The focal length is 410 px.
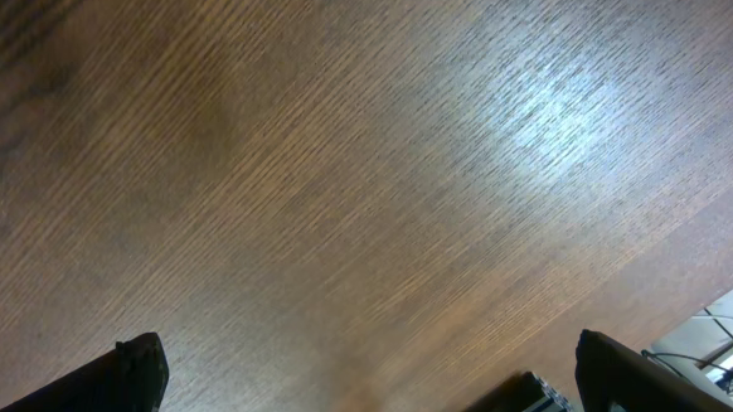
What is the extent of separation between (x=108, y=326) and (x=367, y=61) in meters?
0.192

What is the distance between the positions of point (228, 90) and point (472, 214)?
0.446 ft

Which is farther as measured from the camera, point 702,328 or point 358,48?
point 702,328

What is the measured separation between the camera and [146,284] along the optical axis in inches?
8.11

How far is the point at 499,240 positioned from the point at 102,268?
208 mm

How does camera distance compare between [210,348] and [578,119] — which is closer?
[578,119]

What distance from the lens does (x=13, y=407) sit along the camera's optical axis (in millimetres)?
64

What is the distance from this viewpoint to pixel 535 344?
28.7 centimetres

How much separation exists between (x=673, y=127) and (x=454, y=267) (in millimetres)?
137

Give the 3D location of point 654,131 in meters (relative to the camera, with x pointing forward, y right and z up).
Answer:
(0.215, 0.151, 0.039)

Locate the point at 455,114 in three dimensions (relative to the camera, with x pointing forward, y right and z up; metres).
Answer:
(0.190, 0.041, 0.043)

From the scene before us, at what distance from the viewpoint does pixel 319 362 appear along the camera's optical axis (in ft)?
0.839

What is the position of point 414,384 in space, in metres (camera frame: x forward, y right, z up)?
(0.284, 0.034, -0.125)

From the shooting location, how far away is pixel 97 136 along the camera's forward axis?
16.7 cm

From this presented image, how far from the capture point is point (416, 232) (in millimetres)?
219

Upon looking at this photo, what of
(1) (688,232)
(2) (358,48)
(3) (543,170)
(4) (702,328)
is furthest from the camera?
(4) (702,328)

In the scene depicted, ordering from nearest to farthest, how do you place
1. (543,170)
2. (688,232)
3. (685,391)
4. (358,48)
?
(685,391) < (358,48) < (543,170) < (688,232)

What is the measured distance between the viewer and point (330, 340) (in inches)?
9.78

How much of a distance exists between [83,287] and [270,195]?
0.106m

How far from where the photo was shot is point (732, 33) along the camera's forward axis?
19.4cm

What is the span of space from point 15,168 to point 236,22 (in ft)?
0.366

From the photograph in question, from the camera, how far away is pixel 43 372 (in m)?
0.222

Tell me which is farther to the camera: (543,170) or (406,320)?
(406,320)
